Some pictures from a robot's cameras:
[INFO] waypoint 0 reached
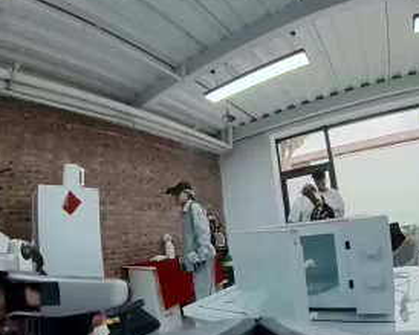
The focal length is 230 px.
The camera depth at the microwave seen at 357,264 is 43 centimeters.
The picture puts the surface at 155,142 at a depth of 342 centimeters.
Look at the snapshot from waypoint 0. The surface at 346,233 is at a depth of 47 centimeters.
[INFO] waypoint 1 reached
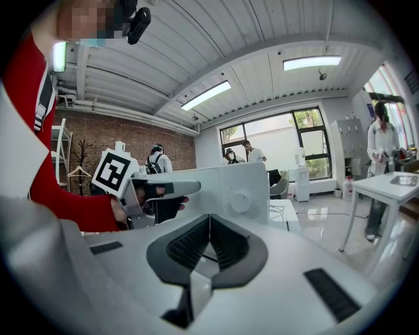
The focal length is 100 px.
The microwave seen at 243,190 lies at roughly 17 centimeters from the camera.
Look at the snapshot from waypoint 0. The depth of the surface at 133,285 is 245 centimeters.
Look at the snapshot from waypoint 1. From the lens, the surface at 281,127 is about 251 centimeters away.
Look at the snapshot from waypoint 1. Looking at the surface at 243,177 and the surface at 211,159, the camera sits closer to the surface at 243,177.
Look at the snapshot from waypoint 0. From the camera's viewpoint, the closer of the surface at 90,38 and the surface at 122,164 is the surface at 90,38.
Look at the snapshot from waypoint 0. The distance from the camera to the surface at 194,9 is 188 centimeters.
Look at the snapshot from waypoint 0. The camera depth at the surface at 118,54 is 231 centimeters.
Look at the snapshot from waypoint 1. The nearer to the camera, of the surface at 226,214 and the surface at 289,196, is the surface at 226,214.
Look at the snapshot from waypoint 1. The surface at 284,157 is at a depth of 249 centimeters.
